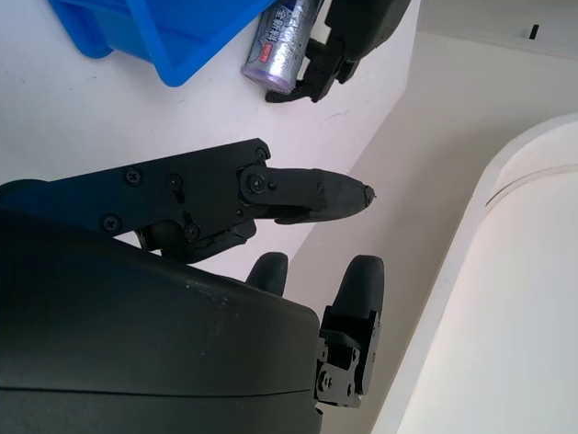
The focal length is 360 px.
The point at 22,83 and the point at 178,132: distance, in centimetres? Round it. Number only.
12
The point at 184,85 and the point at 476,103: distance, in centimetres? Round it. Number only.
103
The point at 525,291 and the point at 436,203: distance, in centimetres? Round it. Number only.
28
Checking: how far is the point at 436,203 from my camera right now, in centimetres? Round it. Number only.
91
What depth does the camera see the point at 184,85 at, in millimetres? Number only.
286
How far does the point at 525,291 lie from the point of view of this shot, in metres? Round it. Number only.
0.75
